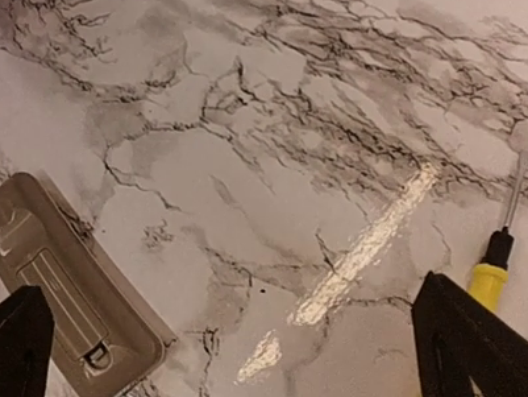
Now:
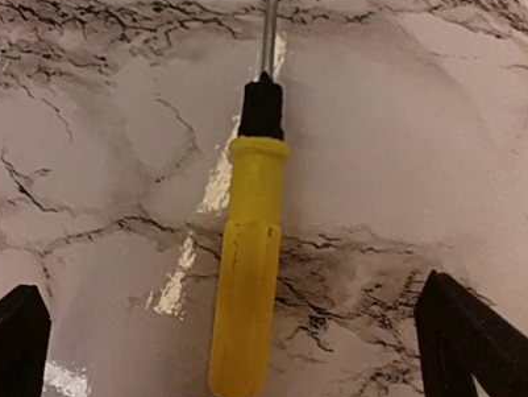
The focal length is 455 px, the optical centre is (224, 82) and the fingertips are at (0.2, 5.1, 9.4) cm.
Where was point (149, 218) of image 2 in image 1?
[409, 300]
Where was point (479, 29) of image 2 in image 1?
out of view
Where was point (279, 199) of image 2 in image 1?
[496, 309]
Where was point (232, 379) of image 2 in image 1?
out of view
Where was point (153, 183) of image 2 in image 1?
[417, 279]
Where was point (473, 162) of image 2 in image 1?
out of view
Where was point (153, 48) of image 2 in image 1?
[437, 190]
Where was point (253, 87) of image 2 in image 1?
[497, 234]
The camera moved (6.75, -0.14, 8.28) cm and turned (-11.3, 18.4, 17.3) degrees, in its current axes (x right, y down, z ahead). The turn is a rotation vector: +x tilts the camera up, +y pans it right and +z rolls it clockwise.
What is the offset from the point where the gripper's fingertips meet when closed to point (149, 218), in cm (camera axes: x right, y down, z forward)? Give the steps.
In image 1: (409, 300)
Lens distortion: too large to triangulate
Depth by eye ≈ 14.1 cm
Right of the camera ≈ -2.4 cm
Down from the camera ≈ 4.4 cm
From the fingertips = (right, down, depth) - fingertips = (-2.4, 4.4, 14.1) - (0.2, 5.1, 9.4) = (-2.6, -0.7, 4.7) cm
Between the fingers? no
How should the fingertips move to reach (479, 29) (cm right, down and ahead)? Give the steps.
In image 1: out of view, so can't triangulate
Depth by eye ≈ 16.5 cm
Right of the camera ≈ 10.5 cm
Down from the camera ≈ -2.2 cm
From the fingertips = (right, down, depth) - fingertips = (10.5, -2.2, 16.5) - (0.2, 5.1, 9.4) = (10.3, -7.3, 7.1) cm
Between the fingers? no
